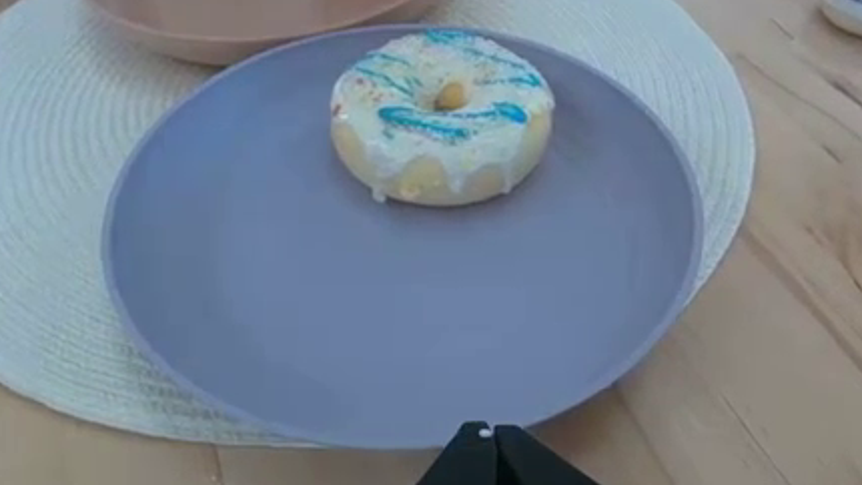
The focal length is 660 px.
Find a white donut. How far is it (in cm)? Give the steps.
Pixel: (423, 73)
Edges: (331, 118), (550, 118)
Span in pixels = 550 - 331 = 219 px
Physical span ~ 7.7 cm
Depth = focal length * physical span / span in pixels = 660 * 7.7 / 219 = 23.2 cm
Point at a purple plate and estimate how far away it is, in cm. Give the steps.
Pixel: (361, 321)
Edges: (105, 237), (700, 237)
Span in pixels = 700 - 105 = 595 px
Physical span ~ 18.7 cm
Depth = focal length * physical span / span in pixels = 660 * 18.7 / 595 = 20.7 cm
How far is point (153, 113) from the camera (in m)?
0.28
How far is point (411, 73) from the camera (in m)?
0.24
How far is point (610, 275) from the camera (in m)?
0.22
